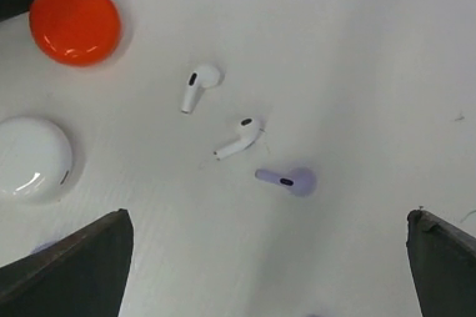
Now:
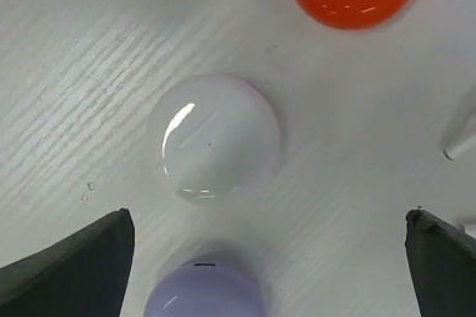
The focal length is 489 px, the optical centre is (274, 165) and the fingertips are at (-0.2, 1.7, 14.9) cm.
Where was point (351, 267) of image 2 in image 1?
[157, 211]
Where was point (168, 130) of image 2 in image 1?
out of view
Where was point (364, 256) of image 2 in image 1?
[157, 202]
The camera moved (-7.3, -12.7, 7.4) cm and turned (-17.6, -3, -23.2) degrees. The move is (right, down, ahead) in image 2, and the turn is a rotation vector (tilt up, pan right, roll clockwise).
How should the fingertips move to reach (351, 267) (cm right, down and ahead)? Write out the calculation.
Match in image 1: (157, 211)
Lens distortion: small
With the camera's turn undone = (157, 211) rotated by (17.6, 3, 23.2) degrees = (202, 17)
Shift in y = 17 - 267 = -250 px
Pixels from centre = 17 - 165 = -148 px
Depth = (focal length * move down - pixels from centre * move ahead) / shift = (489 * (-12.7) - (-148) * 7.4) / (-250) = (-6210.3 - (-1095.2)) / (-250) = -5115.1 / (-250) = 20.5 cm
Right of the camera = (x - centre x) * depth / focal length = (351 - 274) * 20.5 / 489 = 3.2 cm
Down from the camera = (y - centre y) * depth / focal length = (267 - 165) * 20.5 / 489 = 4.3 cm
Offset = (right, down, depth) - fingertips = (3.2, 4.3, 20.5) - (-0.2, 1.7, 14.9) = (3.4, 2.6, 5.6) cm
Between the fingers? no
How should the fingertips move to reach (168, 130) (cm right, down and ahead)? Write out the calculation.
Match in image 1: out of view, so can't triangulate
Depth ≈ 17.4 cm
Right of the camera = (x - centre x) * depth / focal length = (168 - 274) * 17.4 / 489 = -3.8 cm
Down from the camera = (y - centre y) * depth / focal length = (130 - 165) * 17.4 / 489 = -1.2 cm
Offset = (right, down, depth) - fingertips = (-3.8, -1.2, 17.4) - (-0.2, 1.7, 14.9) = (-3.6, -2.9, 2.5) cm
Between the fingers? no
